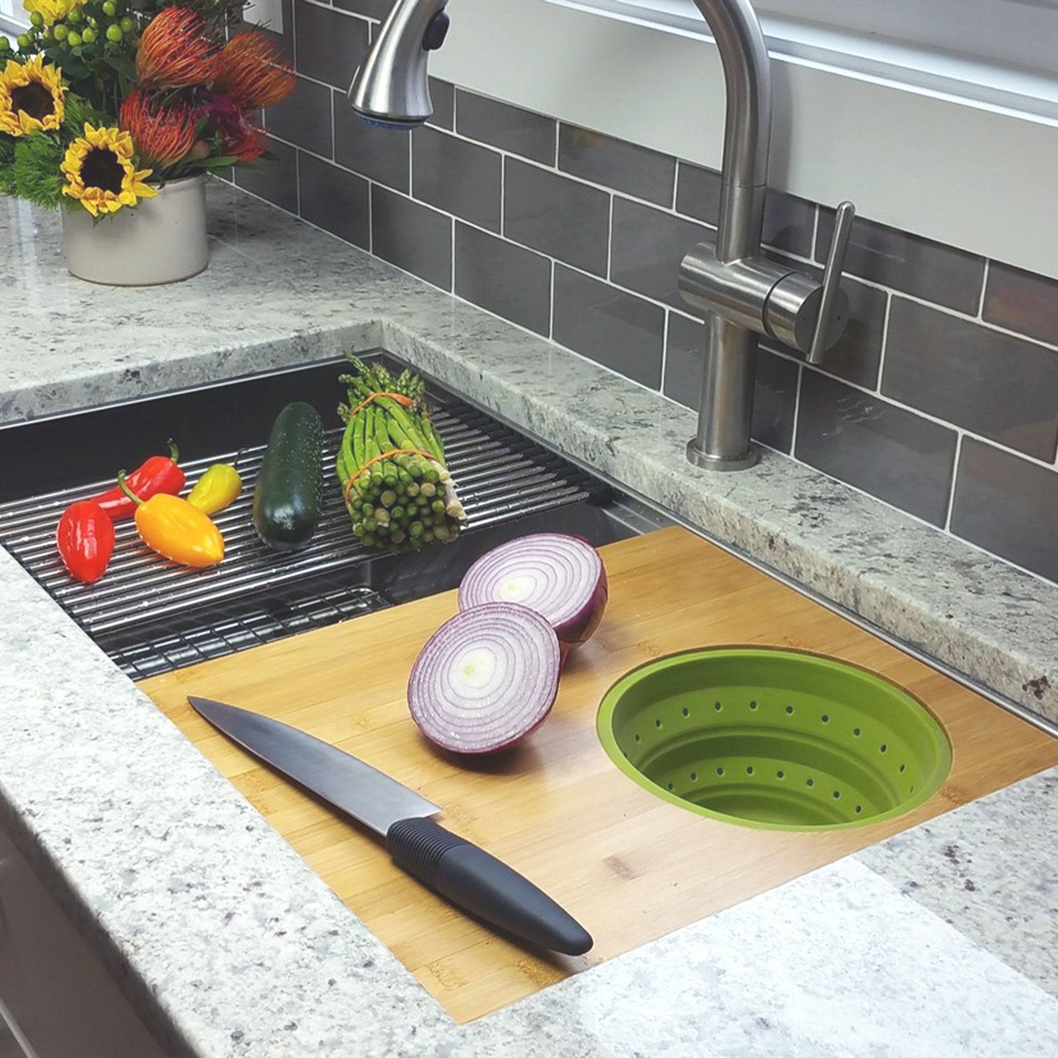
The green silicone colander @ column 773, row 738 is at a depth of 1.56 m.
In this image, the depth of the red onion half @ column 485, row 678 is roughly 1.44 m.
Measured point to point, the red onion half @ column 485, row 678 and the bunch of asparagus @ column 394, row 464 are 0.28 m apart.
